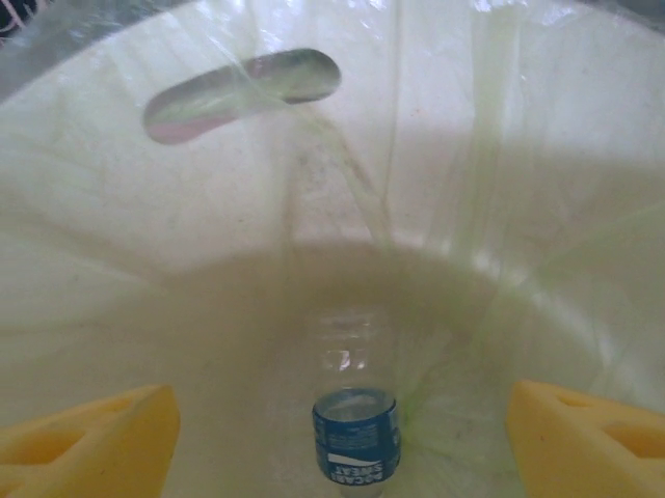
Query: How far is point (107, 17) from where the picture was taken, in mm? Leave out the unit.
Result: 145
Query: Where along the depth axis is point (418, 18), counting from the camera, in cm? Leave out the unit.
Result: 14.2
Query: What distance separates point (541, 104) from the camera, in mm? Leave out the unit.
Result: 139
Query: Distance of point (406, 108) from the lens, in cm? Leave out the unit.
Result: 17.6
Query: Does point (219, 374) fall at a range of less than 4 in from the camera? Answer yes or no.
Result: No.
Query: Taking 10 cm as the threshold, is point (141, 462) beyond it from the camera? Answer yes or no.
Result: No.
